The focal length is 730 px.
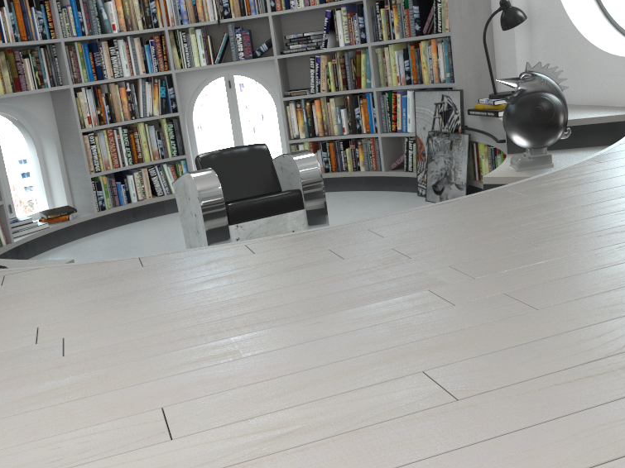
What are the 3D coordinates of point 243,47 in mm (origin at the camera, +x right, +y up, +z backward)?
(-622, 1688, -6567)

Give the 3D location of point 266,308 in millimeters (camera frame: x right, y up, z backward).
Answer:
(-113, -184, -1827)

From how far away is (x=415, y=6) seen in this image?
18.8ft

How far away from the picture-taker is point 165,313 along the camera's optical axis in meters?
1.88

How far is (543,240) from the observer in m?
2.08

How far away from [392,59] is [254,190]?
194 centimetres

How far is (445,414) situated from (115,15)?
5.80 meters

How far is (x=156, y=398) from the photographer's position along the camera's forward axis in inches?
55.4

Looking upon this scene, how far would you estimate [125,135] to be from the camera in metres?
6.42

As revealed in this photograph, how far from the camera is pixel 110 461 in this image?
1203 millimetres

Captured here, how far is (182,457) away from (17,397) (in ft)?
1.64

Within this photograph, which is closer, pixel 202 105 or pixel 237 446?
pixel 237 446

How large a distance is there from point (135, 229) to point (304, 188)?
86.4 inches

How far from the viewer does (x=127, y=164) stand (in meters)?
6.48

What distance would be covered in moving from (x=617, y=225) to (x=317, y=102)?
4.65 m

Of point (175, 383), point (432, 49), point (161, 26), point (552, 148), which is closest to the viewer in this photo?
point (175, 383)

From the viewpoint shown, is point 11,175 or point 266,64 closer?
point 266,64

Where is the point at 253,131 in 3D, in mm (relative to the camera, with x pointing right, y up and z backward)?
(-2586, 4531, -32047)

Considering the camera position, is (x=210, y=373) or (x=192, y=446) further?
(x=210, y=373)

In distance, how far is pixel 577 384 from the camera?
4.14 ft

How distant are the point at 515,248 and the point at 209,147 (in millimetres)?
29916

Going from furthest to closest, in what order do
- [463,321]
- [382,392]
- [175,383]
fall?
[463,321] > [175,383] > [382,392]

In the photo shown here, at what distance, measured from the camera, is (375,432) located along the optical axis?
46.8 inches
